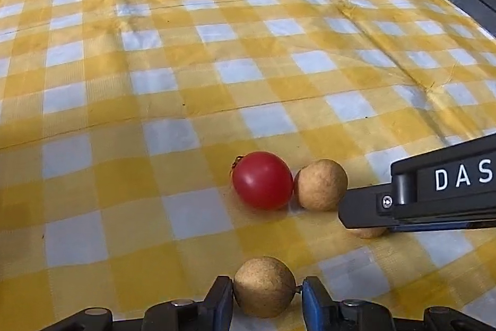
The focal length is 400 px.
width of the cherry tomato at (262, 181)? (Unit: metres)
I'd put it at 0.030 m.
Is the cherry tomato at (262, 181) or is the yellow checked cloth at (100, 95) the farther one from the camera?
My answer is the yellow checked cloth.
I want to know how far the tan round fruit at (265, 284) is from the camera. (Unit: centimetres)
Close to 14.8 cm.
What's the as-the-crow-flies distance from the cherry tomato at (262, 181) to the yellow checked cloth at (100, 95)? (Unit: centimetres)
Approximately 13.2 cm.
